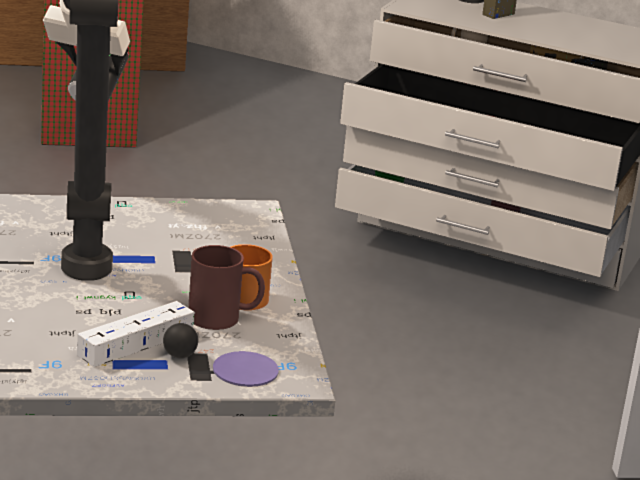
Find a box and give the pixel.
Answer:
(130, 334)

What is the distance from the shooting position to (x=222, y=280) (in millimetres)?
2558

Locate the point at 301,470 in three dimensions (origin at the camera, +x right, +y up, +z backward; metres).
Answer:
(-0.037, -0.463, -3.379)

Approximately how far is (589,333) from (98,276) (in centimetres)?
166.7

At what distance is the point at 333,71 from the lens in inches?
215.81

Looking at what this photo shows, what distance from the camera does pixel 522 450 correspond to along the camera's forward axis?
11.558ft

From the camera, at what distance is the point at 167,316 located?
8.334 feet

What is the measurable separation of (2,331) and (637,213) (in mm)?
2125

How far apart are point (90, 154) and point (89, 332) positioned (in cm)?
29.1

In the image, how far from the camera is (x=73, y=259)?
8.825 ft

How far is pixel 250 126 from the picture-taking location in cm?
502.3

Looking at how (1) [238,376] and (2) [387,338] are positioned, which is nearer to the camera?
(1) [238,376]

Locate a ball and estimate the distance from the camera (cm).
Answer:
(180, 340), 247.4 cm

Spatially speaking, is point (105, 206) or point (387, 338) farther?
point (387, 338)

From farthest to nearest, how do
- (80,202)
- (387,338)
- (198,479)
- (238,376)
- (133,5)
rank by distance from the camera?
(133,5)
(387,338)
(198,479)
(80,202)
(238,376)

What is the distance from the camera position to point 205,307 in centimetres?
257.9

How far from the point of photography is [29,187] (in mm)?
4486

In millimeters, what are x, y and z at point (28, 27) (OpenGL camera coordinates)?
(-911, 664, -5254)

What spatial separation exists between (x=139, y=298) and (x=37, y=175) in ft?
6.479
